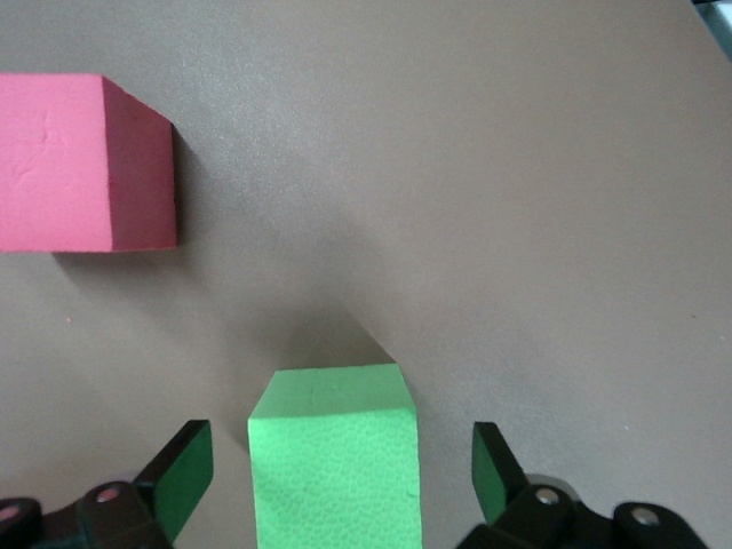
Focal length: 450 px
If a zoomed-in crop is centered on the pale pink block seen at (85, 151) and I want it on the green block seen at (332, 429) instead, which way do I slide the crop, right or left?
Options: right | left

right

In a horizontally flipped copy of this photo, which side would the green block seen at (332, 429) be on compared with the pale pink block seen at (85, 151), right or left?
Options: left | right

left

